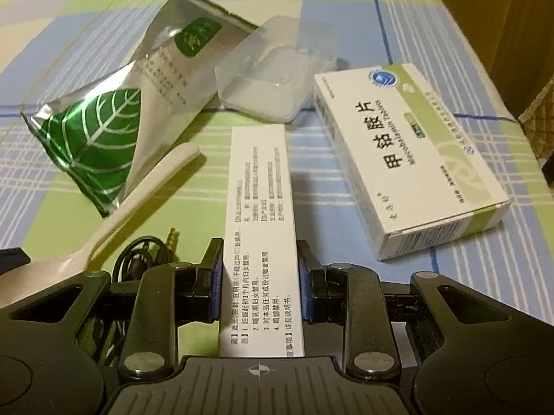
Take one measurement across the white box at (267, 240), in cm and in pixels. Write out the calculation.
True size ~ 2.4 cm
Edges: (224, 240), (295, 240)
Size in the image = 295 - 224 = 71 px
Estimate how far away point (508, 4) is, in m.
0.593
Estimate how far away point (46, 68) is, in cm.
32.0
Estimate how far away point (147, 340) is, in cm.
6.1
